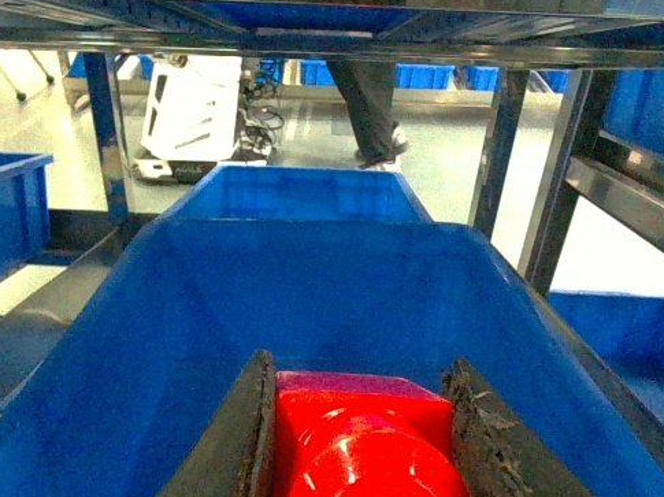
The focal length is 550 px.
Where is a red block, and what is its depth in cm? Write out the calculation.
Location: (363, 482)
Edges: (273, 470), (456, 470)
Apparent span = 456 - 273 = 183 px
True span: about 2.5 cm
Distance from the camera = focal length * true span / apparent span = 550 * 2.5 / 183 = 7.5 cm
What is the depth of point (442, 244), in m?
0.547
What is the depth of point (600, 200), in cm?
78.7
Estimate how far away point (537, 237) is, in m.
0.911
